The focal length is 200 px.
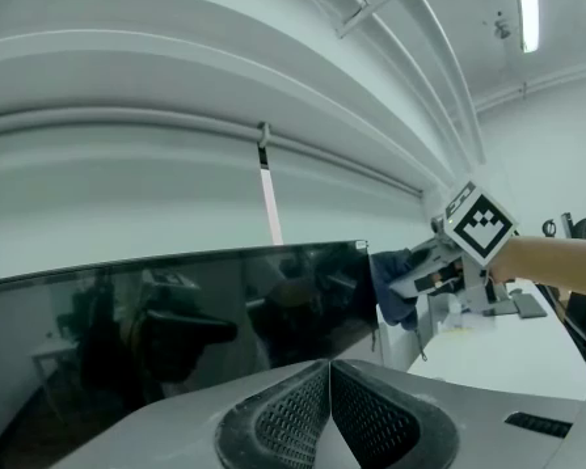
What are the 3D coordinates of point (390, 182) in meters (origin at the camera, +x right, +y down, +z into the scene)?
(0.726, -0.415, 1.395)

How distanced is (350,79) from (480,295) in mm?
1039

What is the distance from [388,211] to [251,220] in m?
1.02

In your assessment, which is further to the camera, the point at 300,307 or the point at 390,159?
the point at 390,159

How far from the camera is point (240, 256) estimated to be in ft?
0.56

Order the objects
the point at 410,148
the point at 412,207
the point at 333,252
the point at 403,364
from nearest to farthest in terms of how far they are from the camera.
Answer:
1. the point at 333,252
2. the point at 403,364
3. the point at 410,148
4. the point at 412,207

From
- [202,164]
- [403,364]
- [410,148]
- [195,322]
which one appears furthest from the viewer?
[410,148]

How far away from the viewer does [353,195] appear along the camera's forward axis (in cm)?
108.1

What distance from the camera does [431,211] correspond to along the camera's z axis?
1764 mm

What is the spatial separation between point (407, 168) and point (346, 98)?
0.74 m

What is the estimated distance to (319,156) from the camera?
0.98 meters

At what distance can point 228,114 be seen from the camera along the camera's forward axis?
2.280ft

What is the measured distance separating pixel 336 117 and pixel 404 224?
3.303 ft

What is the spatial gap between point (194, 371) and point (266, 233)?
1.919 feet

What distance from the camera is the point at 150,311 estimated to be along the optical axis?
0.12 m

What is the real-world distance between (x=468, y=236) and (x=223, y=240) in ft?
1.96

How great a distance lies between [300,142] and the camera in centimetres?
91.3

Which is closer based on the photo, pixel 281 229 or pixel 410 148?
pixel 281 229

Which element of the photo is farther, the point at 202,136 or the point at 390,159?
the point at 390,159

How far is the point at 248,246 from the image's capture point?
64.9 cm

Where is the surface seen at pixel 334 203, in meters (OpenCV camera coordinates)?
(0.203, -0.155, 0.963)

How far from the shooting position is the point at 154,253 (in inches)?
19.11

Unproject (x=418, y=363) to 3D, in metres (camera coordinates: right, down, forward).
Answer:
(0.475, 0.492, 0.563)
